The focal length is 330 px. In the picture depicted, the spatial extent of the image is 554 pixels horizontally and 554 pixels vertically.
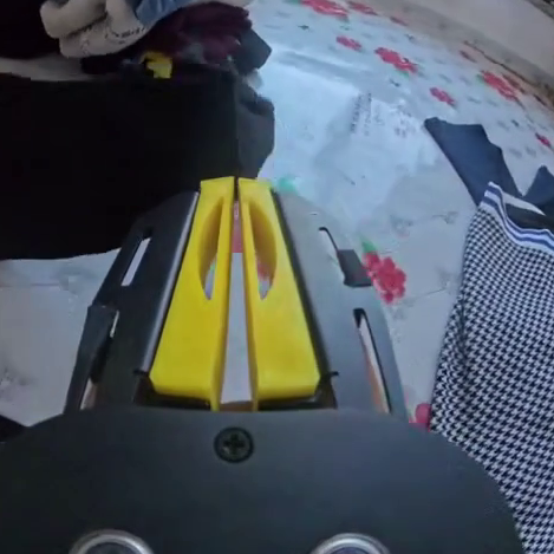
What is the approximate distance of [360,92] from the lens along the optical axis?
639mm

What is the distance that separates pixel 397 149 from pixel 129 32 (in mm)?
498

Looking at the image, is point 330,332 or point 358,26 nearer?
point 330,332

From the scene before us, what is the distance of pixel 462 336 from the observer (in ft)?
1.38

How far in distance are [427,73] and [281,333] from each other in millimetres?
1021

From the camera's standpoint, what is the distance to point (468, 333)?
1.334ft

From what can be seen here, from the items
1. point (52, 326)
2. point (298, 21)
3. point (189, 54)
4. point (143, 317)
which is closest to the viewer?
point (143, 317)

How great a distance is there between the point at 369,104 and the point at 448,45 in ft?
2.62

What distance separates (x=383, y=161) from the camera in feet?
1.79

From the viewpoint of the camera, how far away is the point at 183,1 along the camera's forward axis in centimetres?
28.8

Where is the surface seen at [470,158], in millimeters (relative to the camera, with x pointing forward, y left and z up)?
(623, -422, 220)

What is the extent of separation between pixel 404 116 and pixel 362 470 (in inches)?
29.11

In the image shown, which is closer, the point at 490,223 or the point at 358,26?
the point at 490,223

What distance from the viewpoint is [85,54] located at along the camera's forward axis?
39.7 centimetres

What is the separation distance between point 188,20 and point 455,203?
53.3 cm

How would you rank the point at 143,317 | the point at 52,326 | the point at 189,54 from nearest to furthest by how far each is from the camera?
the point at 143,317, the point at 52,326, the point at 189,54

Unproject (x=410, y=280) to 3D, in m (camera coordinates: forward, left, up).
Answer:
(0.449, -0.183, -0.011)

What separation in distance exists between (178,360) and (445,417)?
1.325ft

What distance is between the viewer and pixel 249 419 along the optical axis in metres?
0.06

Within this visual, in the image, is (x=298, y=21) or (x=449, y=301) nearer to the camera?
(x=449, y=301)

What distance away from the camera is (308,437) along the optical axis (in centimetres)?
5.5

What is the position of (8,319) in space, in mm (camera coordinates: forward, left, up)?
(278, 272, -62)

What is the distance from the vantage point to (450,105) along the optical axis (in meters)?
0.73
